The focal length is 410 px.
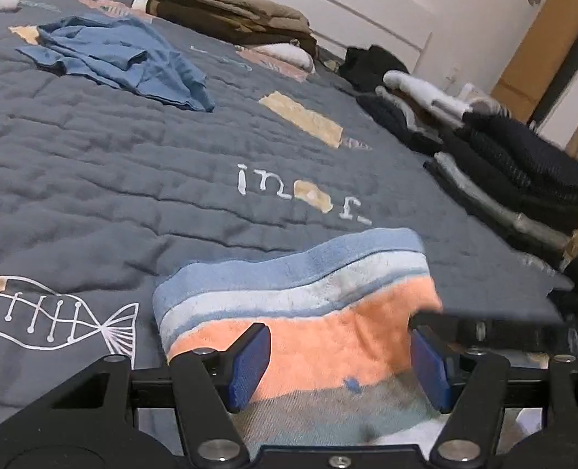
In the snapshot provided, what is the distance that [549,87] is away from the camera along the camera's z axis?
1.611 metres

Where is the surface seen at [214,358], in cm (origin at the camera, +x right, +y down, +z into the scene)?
(-2.0, 3.2, 10.4)

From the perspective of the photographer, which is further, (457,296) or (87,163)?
(457,296)

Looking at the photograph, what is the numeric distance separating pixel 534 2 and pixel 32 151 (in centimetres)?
235.1

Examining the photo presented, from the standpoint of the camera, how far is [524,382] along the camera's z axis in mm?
82

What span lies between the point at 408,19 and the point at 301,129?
1.264 metres

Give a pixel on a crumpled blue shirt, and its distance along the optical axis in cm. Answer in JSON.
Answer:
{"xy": [121, 59], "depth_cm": 55.2}

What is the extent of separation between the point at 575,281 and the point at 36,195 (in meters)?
0.722

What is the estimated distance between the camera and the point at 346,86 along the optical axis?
4.789 feet

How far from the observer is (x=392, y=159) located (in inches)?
34.45

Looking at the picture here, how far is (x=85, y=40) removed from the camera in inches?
23.06

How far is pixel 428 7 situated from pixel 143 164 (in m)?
1.735

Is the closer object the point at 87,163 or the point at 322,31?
the point at 87,163

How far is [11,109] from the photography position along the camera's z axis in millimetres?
353

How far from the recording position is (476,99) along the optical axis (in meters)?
1.614

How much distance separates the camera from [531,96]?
1650mm

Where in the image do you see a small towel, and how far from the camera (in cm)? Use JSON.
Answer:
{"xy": [308, 300], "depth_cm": 23.0}

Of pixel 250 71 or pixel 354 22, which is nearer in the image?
pixel 250 71

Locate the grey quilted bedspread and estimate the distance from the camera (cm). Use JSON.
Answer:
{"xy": [56, 179], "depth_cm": 30.3}

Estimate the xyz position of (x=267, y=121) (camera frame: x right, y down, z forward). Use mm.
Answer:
(-41, -200, 714)
